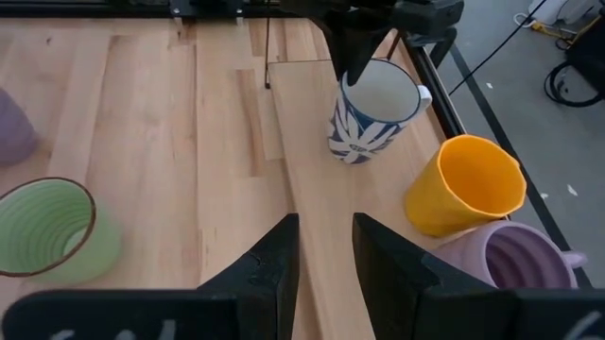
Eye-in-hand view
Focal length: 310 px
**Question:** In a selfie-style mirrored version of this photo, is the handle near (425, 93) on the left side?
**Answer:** yes

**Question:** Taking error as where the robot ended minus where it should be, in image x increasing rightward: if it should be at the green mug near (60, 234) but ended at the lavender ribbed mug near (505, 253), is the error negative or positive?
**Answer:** positive

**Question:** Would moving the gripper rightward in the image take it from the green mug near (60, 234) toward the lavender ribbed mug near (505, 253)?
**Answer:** yes

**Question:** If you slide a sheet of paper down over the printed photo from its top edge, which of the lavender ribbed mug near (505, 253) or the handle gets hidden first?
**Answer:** the handle

